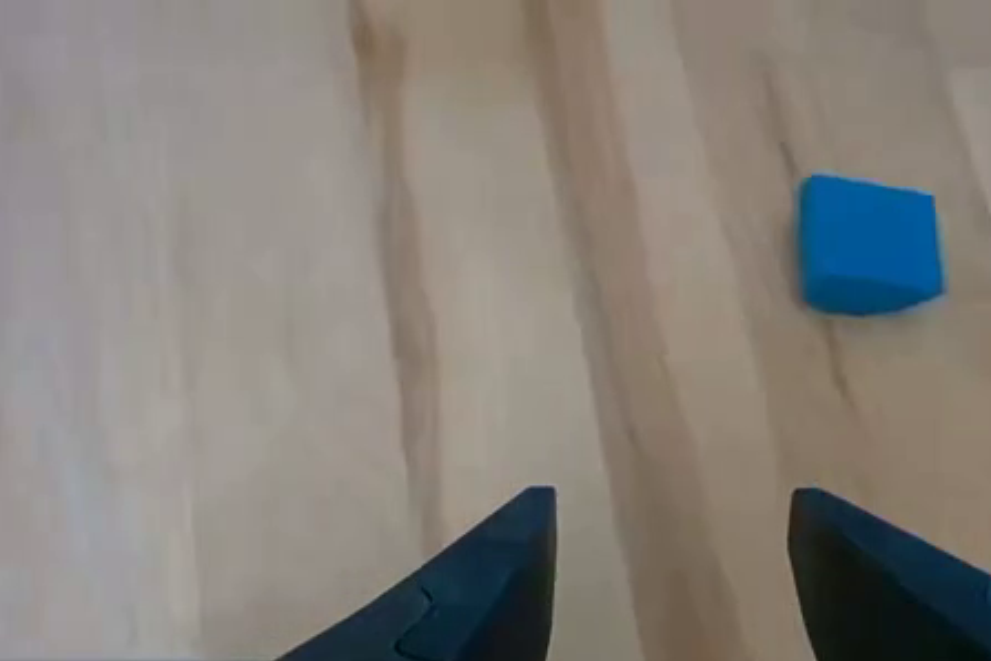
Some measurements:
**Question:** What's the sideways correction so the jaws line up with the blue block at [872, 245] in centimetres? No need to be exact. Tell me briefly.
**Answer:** I'd say 6 cm to the right.

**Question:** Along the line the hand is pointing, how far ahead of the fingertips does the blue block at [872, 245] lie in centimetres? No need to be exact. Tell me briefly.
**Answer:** 9 cm.

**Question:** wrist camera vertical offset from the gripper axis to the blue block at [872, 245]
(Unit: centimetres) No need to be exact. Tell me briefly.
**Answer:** Moving 3 cm up aligns it.

